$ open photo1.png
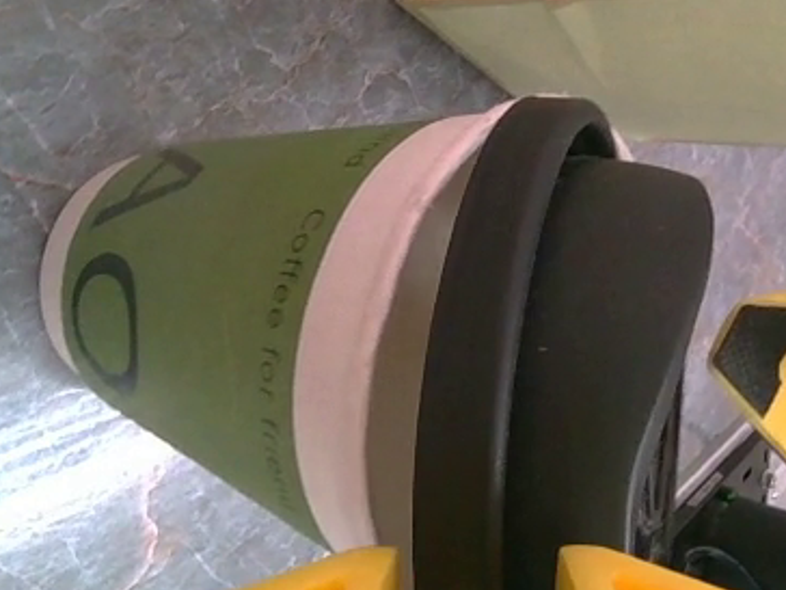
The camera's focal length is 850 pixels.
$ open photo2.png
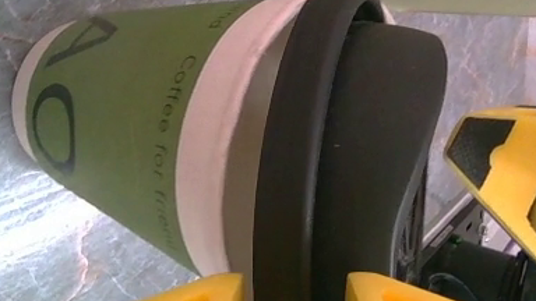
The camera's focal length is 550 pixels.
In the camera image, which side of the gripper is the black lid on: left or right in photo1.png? right
